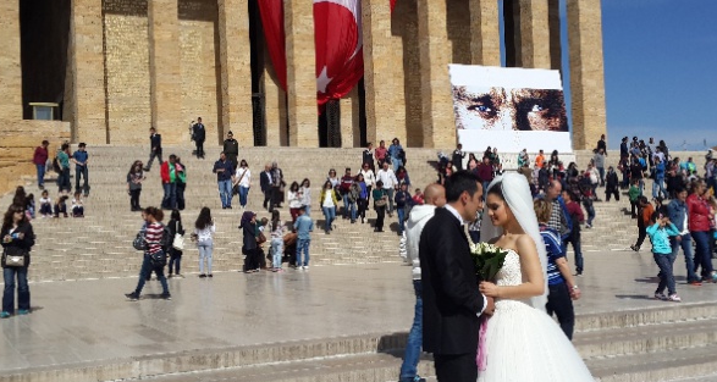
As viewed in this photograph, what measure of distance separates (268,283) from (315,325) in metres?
4.88

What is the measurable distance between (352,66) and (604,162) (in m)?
9.08

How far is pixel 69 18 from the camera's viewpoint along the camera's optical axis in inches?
1141

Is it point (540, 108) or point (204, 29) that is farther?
point (204, 29)

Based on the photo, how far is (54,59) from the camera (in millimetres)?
31718

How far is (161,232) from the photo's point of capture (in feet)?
37.0

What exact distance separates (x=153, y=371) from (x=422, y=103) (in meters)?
26.7

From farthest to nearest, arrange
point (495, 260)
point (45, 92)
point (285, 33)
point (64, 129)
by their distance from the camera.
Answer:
1. point (45, 92)
2. point (285, 33)
3. point (64, 129)
4. point (495, 260)

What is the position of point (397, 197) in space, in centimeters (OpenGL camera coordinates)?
(83, -13, -1848)

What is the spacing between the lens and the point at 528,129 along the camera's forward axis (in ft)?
81.6

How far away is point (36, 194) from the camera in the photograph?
18.7m

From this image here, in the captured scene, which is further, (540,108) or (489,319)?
(540,108)

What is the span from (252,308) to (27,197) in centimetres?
783

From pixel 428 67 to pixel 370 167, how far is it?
999 centimetres

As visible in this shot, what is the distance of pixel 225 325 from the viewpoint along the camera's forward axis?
8188mm

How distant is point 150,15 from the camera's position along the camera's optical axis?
26.4 meters

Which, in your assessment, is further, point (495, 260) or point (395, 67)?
point (395, 67)

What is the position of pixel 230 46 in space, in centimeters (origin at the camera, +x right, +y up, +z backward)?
(-406, 456, -2753)

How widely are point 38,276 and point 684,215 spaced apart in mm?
10014

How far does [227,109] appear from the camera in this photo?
91.4ft

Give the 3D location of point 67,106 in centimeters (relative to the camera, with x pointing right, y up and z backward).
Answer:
(-942, 273, -2827)

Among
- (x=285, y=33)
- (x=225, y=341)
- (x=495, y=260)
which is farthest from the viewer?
(x=285, y=33)

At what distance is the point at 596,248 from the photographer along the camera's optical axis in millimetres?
19027
